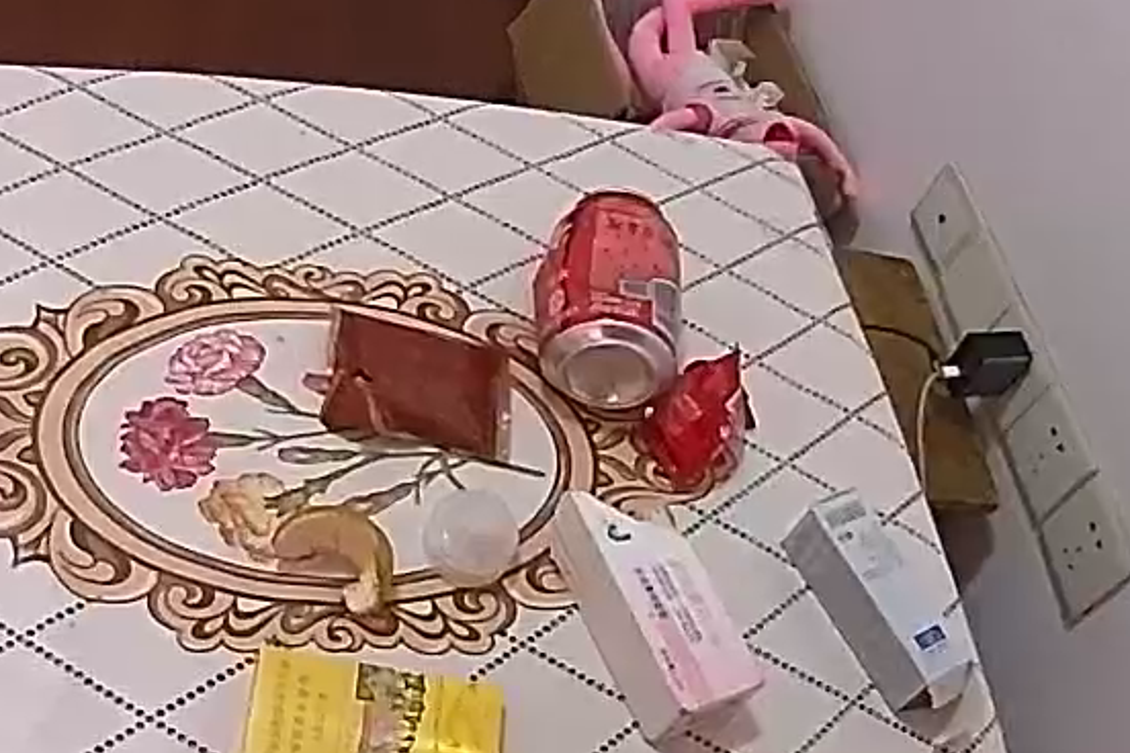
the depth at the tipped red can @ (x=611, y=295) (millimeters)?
475 mm
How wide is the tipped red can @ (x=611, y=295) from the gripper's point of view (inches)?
2.2 in
